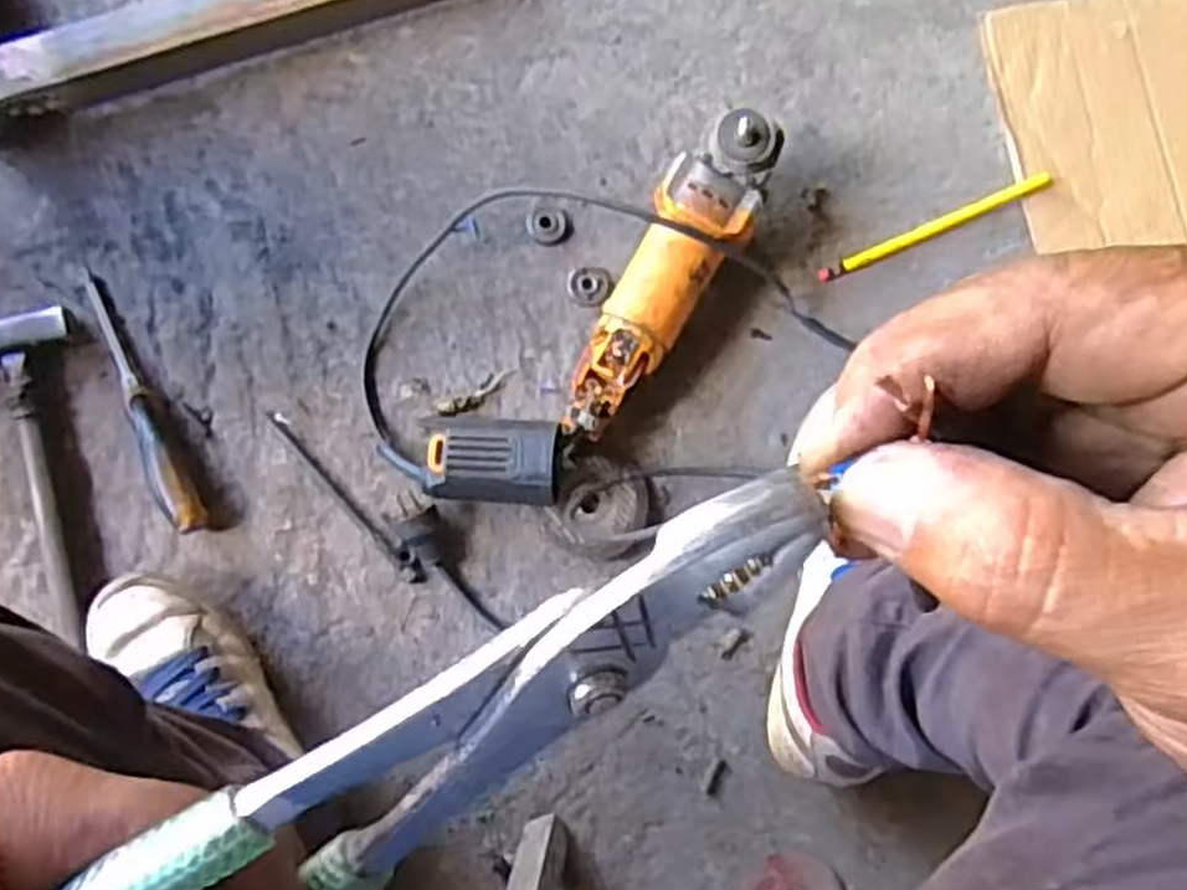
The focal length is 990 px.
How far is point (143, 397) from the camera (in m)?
0.68
